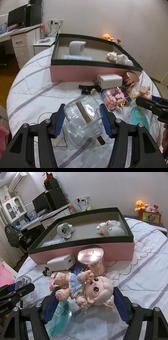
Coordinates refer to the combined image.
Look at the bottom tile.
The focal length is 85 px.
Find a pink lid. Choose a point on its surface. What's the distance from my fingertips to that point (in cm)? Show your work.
Where the fingertips would meet: pixel (86, 289), depth ≈ 12.9 cm
Pink lid: pixel (91, 254), depth ≈ 13.6 cm
Ahead = object depth − fingertip depth = 13.6 − 12.9 = 0.7 cm
Right of the fingertips ≈ 0.7 cm
Down from the fingertips ≈ -5.5 cm
Straight-line distance = √(ahead² + right² + down²) = √(0.7² + 0.7² + (-5.5)²) = 5.6 cm
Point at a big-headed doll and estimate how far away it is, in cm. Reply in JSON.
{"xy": [87, 290], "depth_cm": 9.4}
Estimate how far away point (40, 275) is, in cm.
20.2
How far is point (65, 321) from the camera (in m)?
0.101
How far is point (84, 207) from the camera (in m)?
1.163
